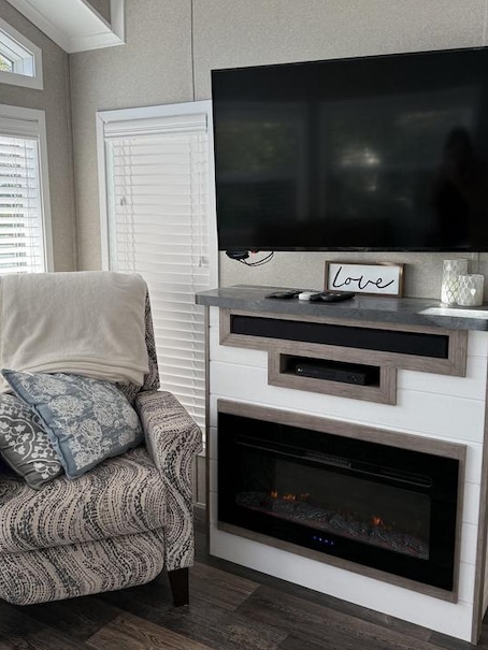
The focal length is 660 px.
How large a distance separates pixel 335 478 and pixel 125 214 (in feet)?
5.50

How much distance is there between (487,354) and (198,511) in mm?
1681

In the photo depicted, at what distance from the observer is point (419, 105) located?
2238 mm

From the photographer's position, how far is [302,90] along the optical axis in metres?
2.42

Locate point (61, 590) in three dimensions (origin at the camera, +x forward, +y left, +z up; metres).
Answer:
(2.22, 0.61, -0.88)

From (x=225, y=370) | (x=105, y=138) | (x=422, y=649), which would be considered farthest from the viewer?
(x=105, y=138)

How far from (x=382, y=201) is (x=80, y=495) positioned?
1461 mm

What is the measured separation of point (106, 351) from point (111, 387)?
19cm

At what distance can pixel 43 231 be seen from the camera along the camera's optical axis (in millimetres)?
3349

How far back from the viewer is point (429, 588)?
7.62 feet

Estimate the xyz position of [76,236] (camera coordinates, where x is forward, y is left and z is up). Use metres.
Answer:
(3.53, 0.90, 0.47)

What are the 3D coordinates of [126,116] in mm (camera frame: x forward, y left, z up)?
(3173, 572, 1013)

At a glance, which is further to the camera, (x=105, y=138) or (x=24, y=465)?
(x=105, y=138)

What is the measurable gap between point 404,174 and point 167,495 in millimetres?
1399

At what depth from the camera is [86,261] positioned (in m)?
3.53

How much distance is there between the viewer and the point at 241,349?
8.52ft

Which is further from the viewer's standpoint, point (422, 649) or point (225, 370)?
point (225, 370)

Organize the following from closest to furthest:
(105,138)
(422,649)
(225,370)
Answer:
(422,649) < (225,370) < (105,138)

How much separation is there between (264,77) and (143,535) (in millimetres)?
1731

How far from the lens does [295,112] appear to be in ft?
8.06

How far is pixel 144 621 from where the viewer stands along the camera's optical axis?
7.76 ft

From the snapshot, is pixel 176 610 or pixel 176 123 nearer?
pixel 176 610

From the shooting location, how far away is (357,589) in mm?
2480
